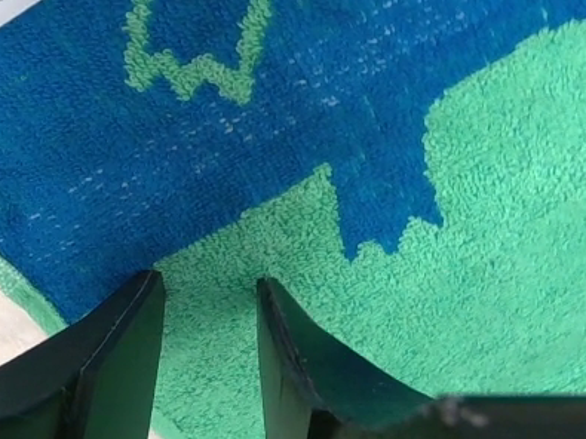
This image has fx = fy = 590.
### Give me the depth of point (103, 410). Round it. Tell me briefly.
Point (103, 410) has a depth from the camera of 9 centimetres.

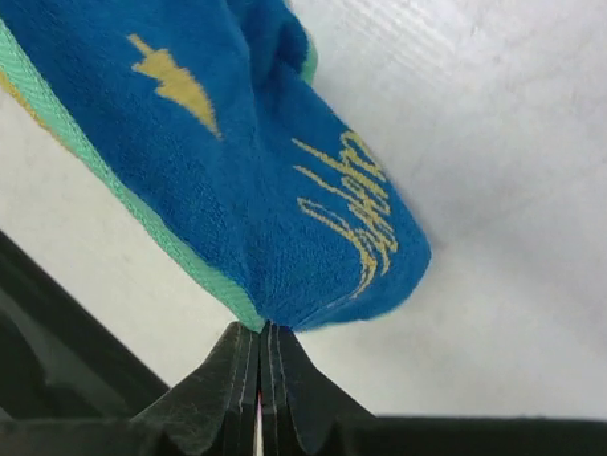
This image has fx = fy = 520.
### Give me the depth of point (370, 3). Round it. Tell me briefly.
Point (370, 3) has a depth from the camera of 30 centimetres.

